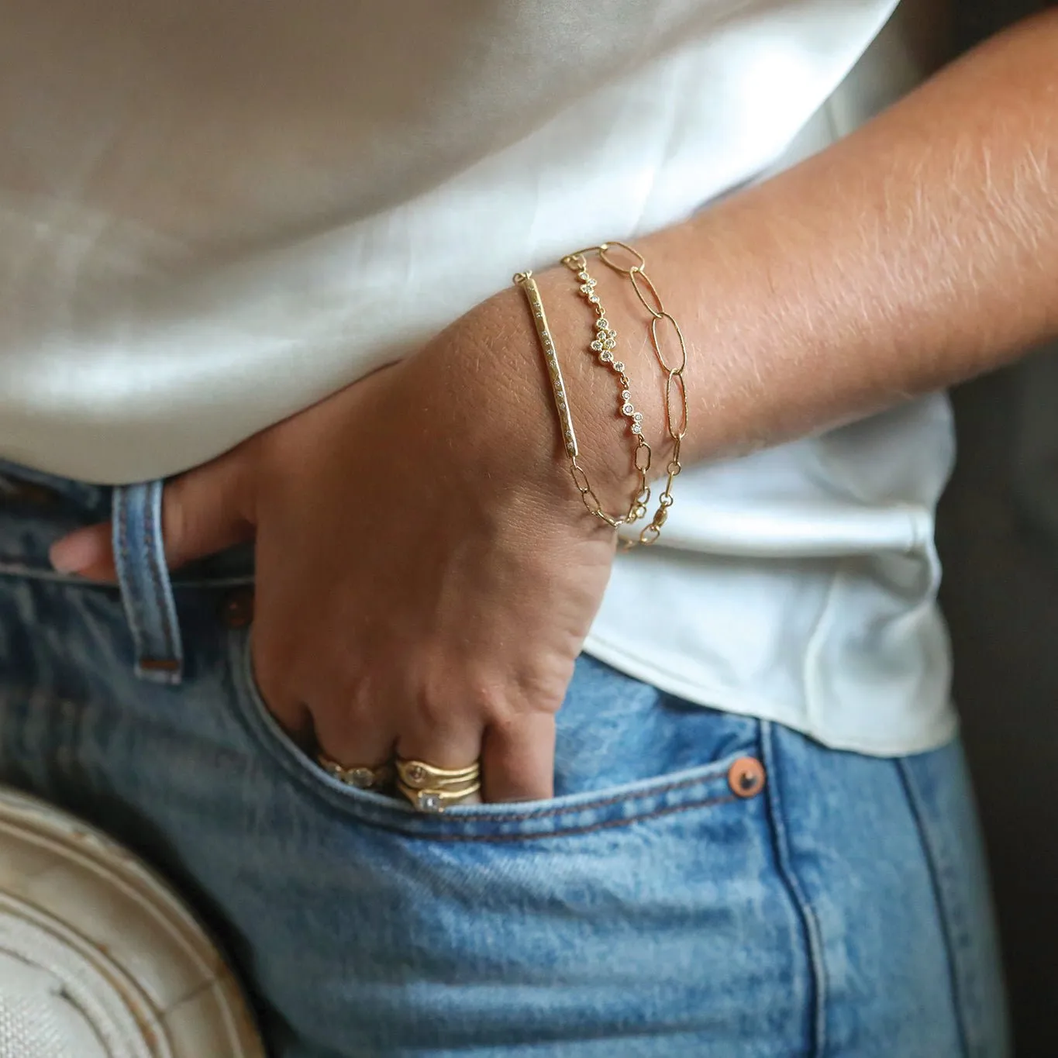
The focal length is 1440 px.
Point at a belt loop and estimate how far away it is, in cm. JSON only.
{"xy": [147, 581], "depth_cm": 34.1}
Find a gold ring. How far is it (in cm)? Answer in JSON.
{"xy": [437, 796], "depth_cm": 33.3}
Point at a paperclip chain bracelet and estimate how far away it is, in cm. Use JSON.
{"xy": [667, 370], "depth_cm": 30.3}
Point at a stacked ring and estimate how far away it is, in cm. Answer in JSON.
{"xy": [436, 784], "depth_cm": 33.3}
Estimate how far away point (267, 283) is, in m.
0.319
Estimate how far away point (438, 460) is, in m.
0.307
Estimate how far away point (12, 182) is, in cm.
30.5
